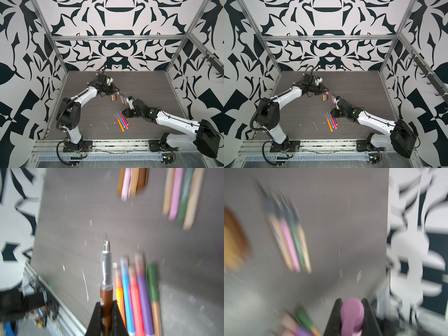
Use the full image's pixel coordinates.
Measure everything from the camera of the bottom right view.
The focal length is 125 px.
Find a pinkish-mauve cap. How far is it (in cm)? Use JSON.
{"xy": [352, 315], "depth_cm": 6.7}
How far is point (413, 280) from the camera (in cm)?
68.7
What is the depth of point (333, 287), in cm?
33.1
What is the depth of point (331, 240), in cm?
30.5
